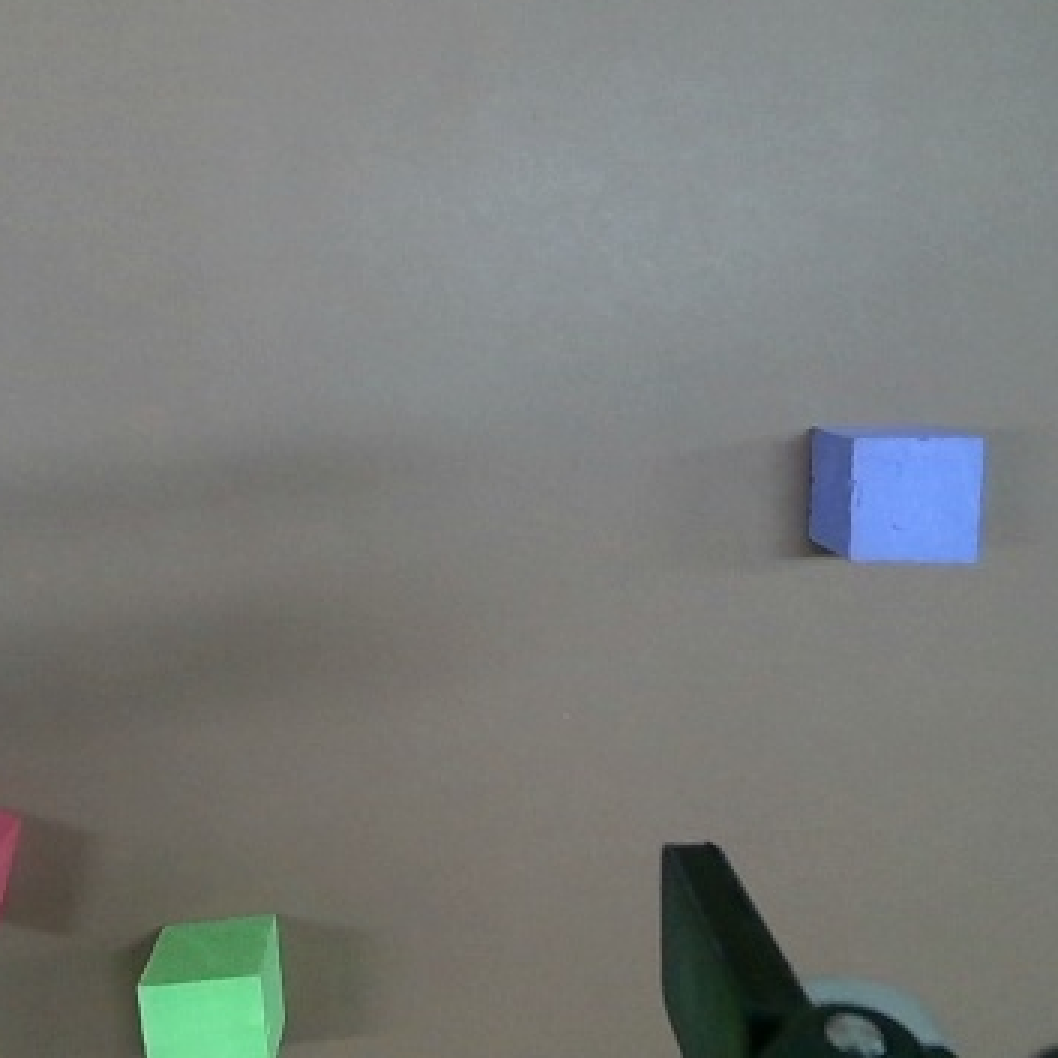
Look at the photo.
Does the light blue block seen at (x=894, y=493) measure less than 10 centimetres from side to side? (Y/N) Y.
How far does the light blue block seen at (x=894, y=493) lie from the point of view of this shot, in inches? 20.5 inches.
